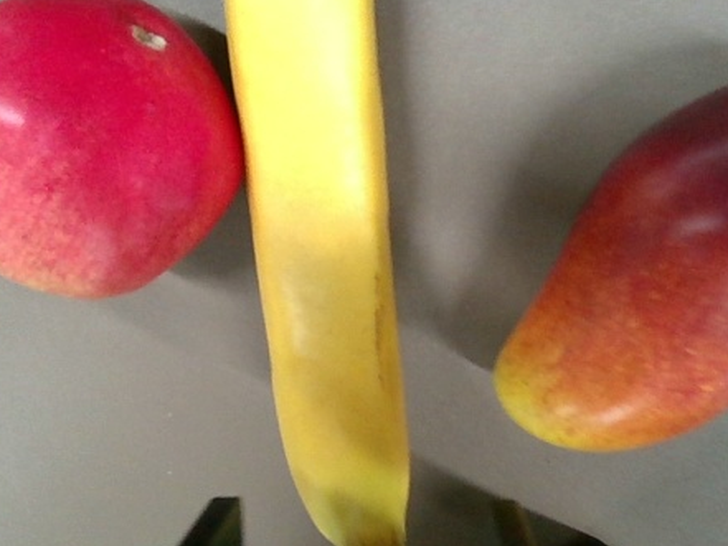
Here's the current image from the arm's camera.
From where the camera is, is the pinkish-red round fruit at (68, 137) the more distant one compared to the surface at (456, 83)? Return a boolean.
False

From where the camera is, is the banana at (324, 271) the more distant one compared to the surface at (240, 277)? Return a boolean.
False

From where the camera is, is the surface at (684, 162) the more distant one compared to the surface at (410, 101)? Return a boolean.
False

From where the camera is, is the surface at (299, 167) the more distant one compared to the surface at (225, 43)? Return a boolean.
False

How far back from the lens is the surface at (459, 332) in centimeters? Number only.
21.9

how far the surface at (299, 167) from the banana at (324, 271)
Use centimeters. Number only.
2.8

The surface at (684, 162) from the pinkish-red round fruit at (68, 137), distance in centimeters? Number only.
14.0

I'm wondering how far the surface at (459, 332) is from the surface at (410, 101). Use centimeters. Number only.
7.8

